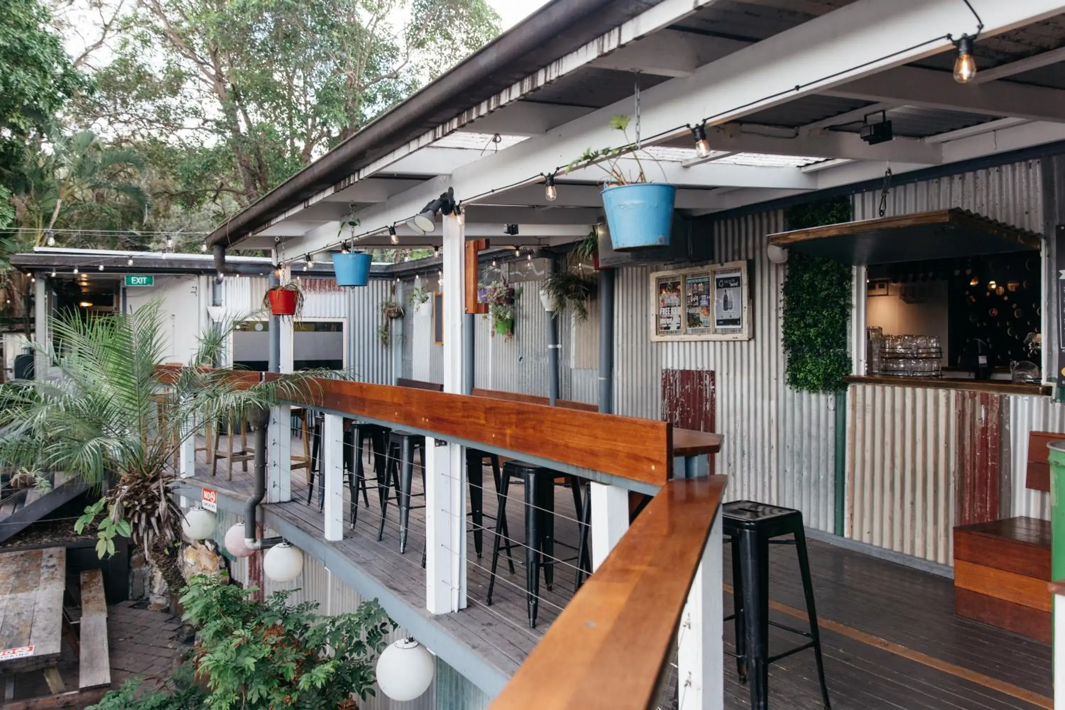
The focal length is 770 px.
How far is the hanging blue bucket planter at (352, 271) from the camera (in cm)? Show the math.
Opposite edges: (332, 259), (371, 259)
Real size ≈ 28.1 cm
Size in pixels = 371 - 332 = 39 px
Distance from the camera = focal length · real size / size in pixels = 770 · 28.1 / 39 = 554.8 cm
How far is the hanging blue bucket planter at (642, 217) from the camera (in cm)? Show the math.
Opposite edges: (604, 209), (674, 209)
Real size ≈ 24.3 cm
Size in pixels = 674 - 604 = 70 px
Distance from the camera = focal length · real size / size in pixels = 770 · 24.3 / 70 = 267.3 cm
